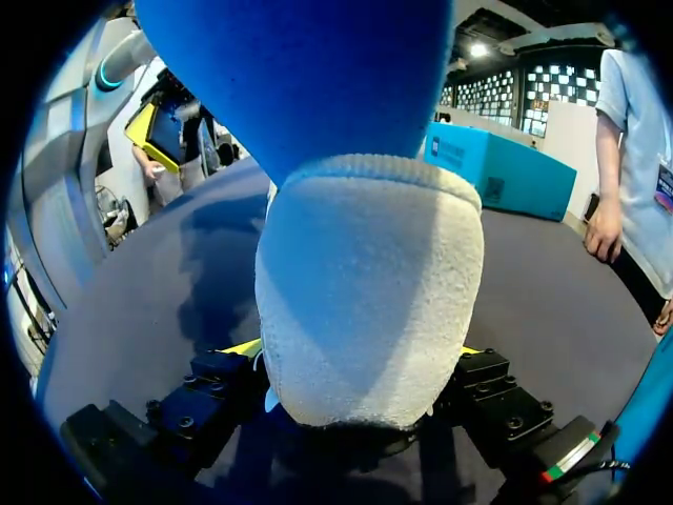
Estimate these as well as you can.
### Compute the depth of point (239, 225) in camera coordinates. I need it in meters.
0.269

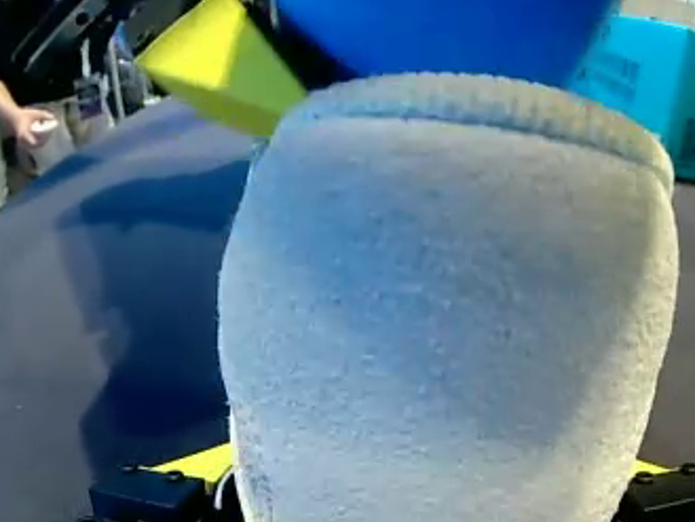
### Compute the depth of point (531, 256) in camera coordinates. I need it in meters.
0.051

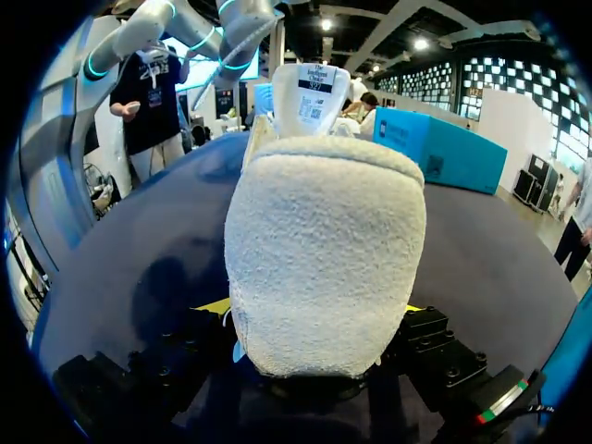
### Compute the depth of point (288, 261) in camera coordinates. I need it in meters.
0.053

